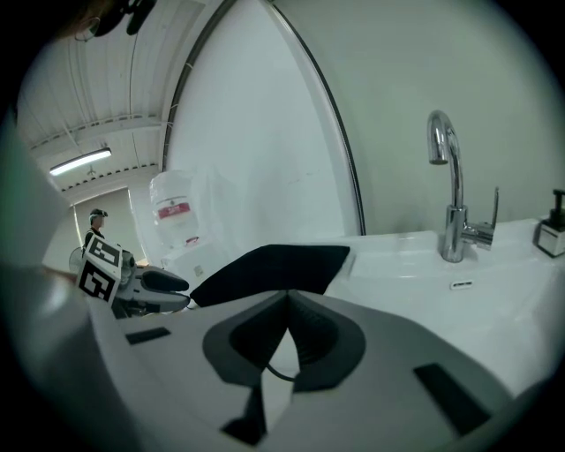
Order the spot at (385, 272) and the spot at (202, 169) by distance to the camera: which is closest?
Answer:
The spot at (385, 272).
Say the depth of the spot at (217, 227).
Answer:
92.4cm.
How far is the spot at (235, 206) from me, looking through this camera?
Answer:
68.4cm.
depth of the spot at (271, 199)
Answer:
50.0cm.
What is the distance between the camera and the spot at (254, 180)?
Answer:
53.5cm.
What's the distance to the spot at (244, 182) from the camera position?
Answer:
58.7cm.
